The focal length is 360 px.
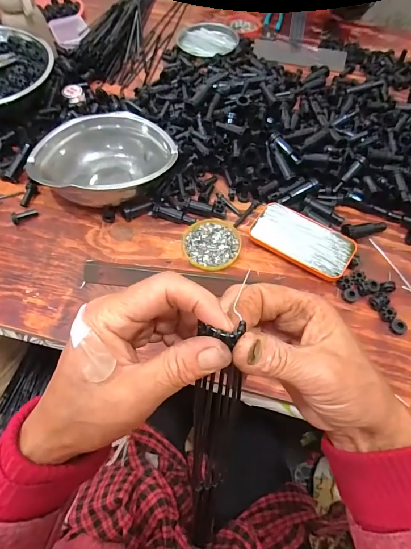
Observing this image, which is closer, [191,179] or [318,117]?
[191,179]

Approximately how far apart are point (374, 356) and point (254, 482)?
30.3 cm

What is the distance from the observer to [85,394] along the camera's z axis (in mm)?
191

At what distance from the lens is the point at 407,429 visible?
226 millimetres

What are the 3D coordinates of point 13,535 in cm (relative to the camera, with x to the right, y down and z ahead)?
(-12.1, 16.5, 22.7)

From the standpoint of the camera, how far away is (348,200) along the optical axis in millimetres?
570

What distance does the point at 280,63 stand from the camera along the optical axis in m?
0.78

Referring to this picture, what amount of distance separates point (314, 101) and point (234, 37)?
278 millimetres

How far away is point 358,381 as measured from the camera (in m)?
0.21

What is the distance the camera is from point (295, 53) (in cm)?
79.3

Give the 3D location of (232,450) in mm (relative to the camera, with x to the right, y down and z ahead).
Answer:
(46, 302, 618)

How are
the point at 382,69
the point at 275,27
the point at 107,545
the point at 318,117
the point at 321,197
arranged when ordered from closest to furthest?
the point at 107,545, the point at 321,197, the point at 318,117, the point at 382,69, the point at 275,27

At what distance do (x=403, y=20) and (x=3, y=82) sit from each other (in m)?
1.65

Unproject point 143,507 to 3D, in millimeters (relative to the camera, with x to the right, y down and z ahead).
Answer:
(-82, 306, 471)

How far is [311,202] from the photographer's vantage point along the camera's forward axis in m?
0.55

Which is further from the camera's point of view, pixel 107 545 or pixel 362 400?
pixel 107 545

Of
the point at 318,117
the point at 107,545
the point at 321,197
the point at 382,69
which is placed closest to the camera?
the point at 107,545

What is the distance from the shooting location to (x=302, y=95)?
708 millimetres

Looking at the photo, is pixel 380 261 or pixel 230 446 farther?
pixel 230 446

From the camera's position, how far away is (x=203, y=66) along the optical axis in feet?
2.47

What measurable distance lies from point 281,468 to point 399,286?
0.34 meters

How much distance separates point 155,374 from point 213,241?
0.36 m

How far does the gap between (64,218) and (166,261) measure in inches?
7.17
